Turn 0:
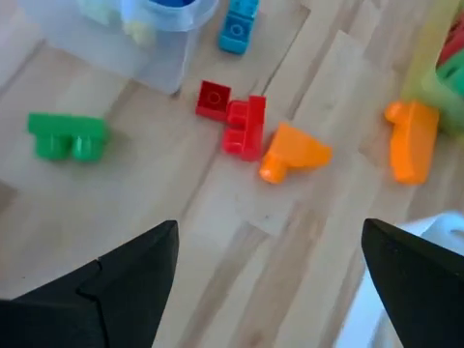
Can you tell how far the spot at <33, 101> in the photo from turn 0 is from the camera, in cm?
31.3
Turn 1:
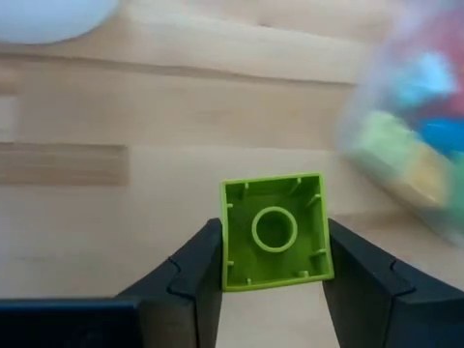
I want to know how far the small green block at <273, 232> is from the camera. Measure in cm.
9.6
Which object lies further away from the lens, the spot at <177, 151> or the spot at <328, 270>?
spot at <177, 151>
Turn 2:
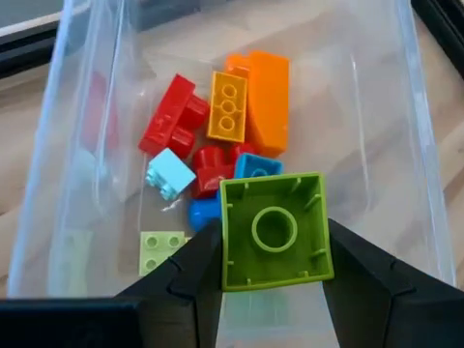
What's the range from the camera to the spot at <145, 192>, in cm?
26.1
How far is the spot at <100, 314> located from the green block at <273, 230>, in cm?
6.6
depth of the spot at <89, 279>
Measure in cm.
23.2
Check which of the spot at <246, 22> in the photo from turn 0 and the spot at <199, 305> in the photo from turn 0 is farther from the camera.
spot at <246, 22> in the photo from turn 0
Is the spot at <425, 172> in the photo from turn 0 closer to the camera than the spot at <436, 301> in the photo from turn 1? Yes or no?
no
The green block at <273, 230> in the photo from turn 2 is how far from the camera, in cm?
9.5
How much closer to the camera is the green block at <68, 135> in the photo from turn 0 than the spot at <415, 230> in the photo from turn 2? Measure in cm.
5.1
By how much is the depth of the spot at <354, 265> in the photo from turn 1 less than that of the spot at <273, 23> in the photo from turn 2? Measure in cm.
28.3
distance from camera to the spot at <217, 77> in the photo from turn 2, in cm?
28.4
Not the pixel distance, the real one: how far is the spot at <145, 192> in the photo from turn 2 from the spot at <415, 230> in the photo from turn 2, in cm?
29.1
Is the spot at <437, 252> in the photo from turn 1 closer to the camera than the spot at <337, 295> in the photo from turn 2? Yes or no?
no
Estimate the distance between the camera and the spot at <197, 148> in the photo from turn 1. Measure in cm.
18.3
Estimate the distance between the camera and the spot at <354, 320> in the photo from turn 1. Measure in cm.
7.3
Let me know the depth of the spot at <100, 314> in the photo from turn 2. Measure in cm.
3.5
